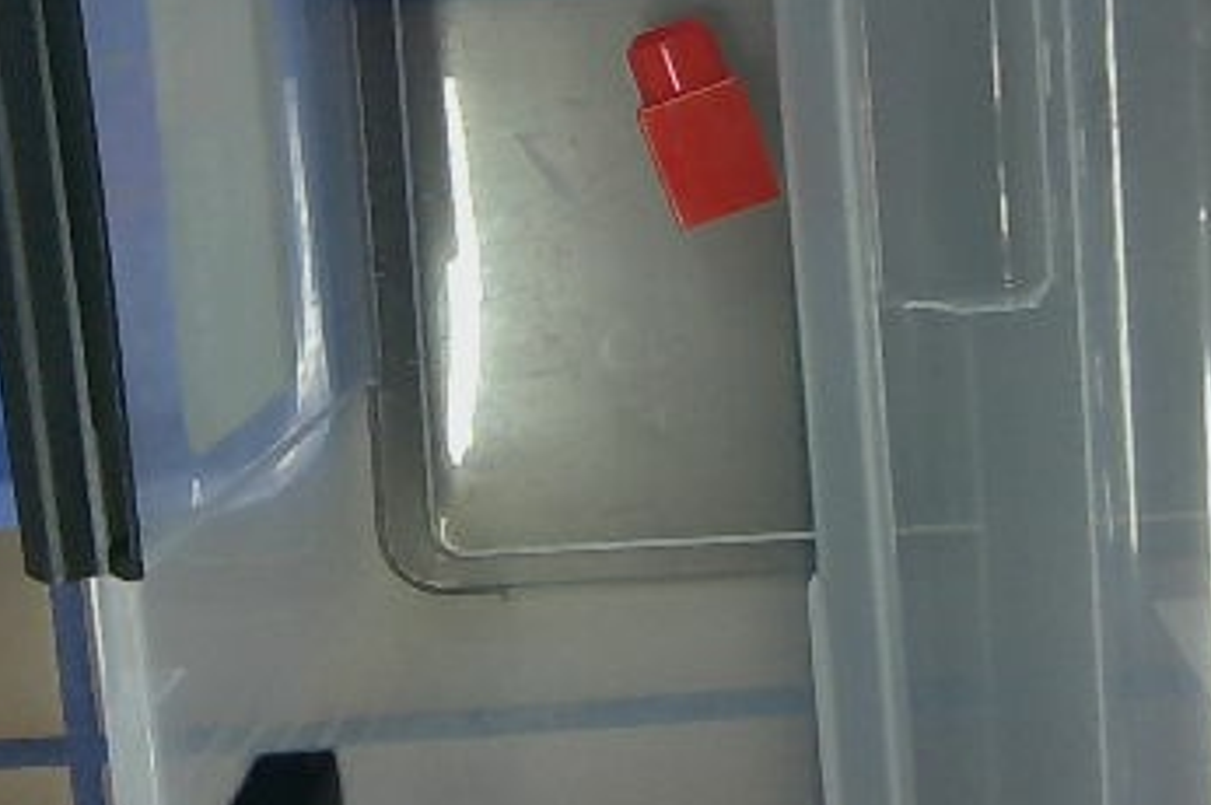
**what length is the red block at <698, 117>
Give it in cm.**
5.8 centimetres or so.

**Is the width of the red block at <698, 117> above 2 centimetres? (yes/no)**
yes

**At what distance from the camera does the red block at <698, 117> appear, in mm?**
It's 463 millimetres away.

